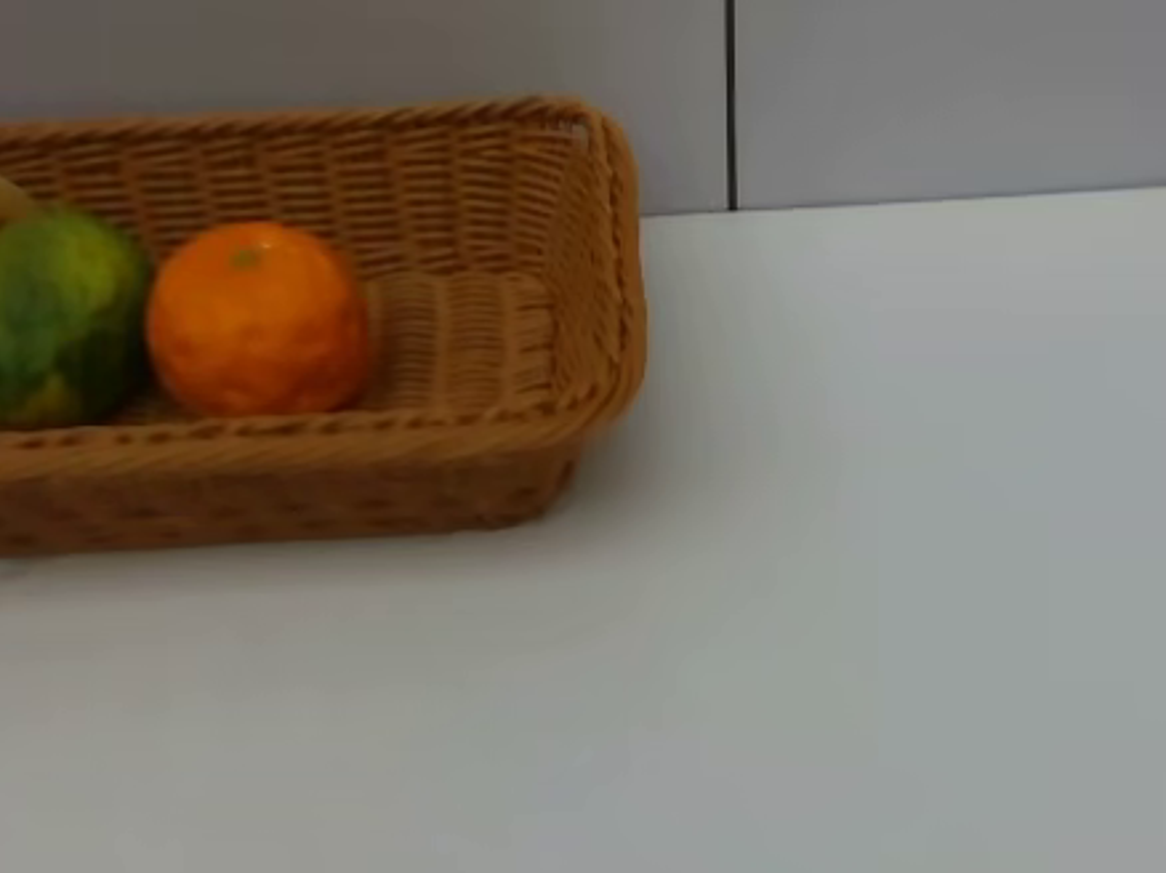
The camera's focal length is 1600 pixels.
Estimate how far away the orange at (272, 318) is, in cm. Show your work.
True span ≈ 7.0 cm
Edges: (147, 318), (366, 318)
Span in the image = 366 - 147 = 219 px
Depth = focal length · true span / span in the image = 1600 · 7.0 / 219 = 51.1 cm
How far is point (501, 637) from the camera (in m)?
0.513
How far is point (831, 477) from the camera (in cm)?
56.0
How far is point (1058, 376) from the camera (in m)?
0.593
